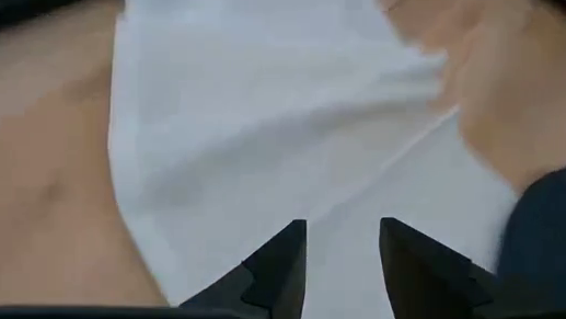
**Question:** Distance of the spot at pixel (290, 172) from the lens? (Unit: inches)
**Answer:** Maybe 8.7in.

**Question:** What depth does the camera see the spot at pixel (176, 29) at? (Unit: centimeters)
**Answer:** 26.6cm or so.

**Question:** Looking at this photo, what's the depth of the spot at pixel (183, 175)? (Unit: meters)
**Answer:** Roughly 0.204m from the viewpoint.

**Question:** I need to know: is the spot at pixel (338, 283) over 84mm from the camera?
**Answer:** yes

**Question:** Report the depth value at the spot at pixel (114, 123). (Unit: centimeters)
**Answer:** I'd estimate 21.2cm.

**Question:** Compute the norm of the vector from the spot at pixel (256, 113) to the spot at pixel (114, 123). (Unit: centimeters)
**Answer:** Somewhere around 8.5cm.

